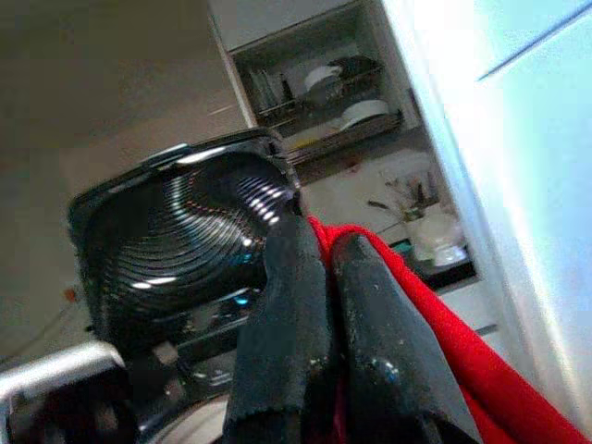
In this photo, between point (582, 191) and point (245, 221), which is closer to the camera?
point (582, 191)

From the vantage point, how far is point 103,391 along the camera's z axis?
0.503 feet

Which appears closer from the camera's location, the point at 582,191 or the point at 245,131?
the point at 582,191

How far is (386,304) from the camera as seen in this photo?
0.064 metres

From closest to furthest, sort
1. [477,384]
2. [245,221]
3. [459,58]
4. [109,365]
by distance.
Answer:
[477,384], [109,365], [459,58], [245,221]

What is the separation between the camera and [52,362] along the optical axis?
0.484 ft

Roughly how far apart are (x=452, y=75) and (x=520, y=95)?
2.16 inches

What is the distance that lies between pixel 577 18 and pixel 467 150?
105mm

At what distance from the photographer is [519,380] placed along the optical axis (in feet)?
0.268

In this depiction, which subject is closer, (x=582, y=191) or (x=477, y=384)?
(x=477, y=384)

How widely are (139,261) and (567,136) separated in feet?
2.381

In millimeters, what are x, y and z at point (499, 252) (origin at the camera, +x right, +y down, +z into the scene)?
(156, 26, 281)

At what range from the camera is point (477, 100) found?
257 millimetres

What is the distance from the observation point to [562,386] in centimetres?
28.7

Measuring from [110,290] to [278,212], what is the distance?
37.0cm

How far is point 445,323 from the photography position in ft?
0.278

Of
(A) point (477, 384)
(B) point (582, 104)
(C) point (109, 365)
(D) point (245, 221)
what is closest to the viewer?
(A) point (477, 384)

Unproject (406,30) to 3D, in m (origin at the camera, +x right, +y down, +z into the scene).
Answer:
(0.084, -0.141, 0.280)

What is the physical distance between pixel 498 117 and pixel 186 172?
0.620m

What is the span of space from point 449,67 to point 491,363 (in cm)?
23.9

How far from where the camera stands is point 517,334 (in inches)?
11.71

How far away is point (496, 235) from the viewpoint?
0.279 m

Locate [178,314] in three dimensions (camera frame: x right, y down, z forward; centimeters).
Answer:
(-23.5, 19.7, 75.3)
